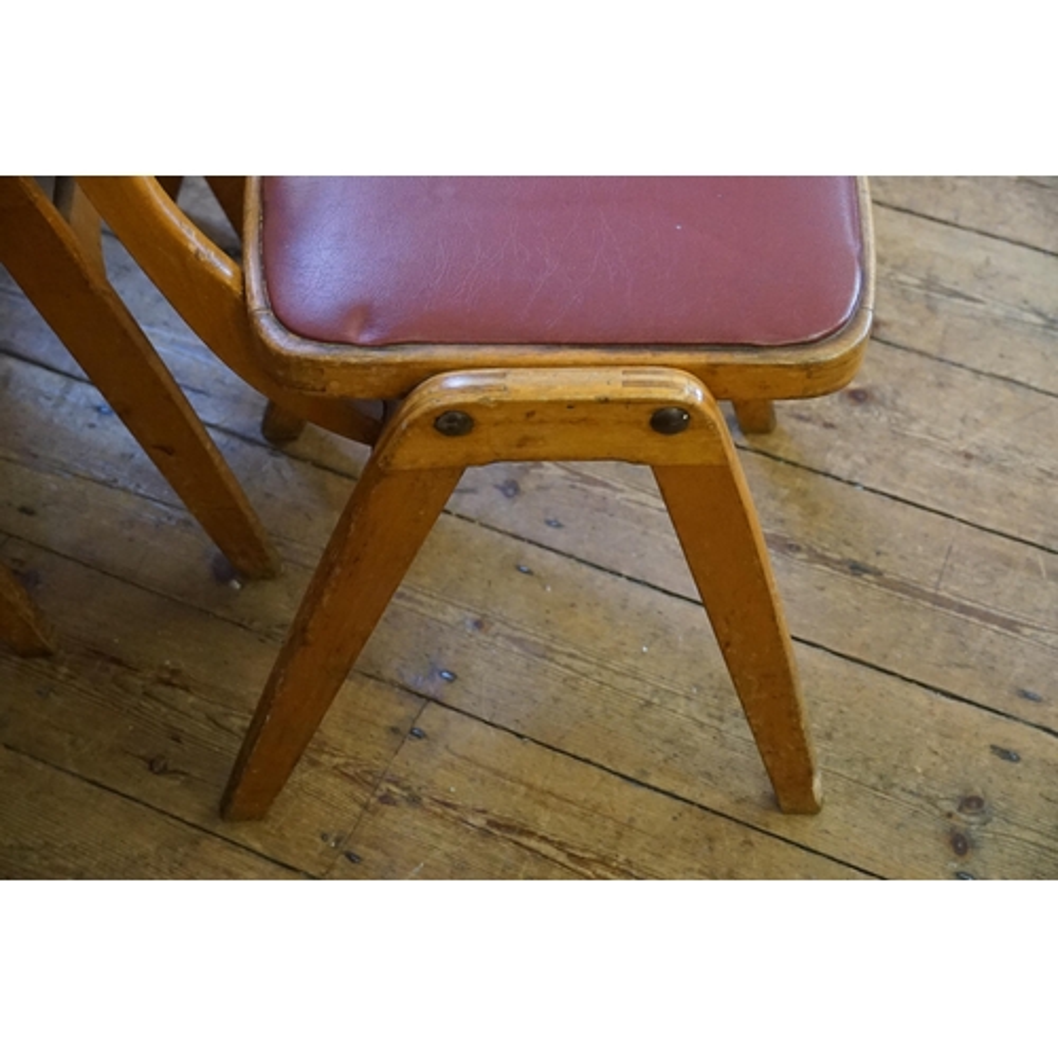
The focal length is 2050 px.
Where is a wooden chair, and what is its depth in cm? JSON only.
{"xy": [521, 375], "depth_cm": 118.4}
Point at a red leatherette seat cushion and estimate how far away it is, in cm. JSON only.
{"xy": [563, 259], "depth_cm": 122.2}
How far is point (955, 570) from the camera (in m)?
1.668
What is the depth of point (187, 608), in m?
1.651
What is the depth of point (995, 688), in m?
1.600
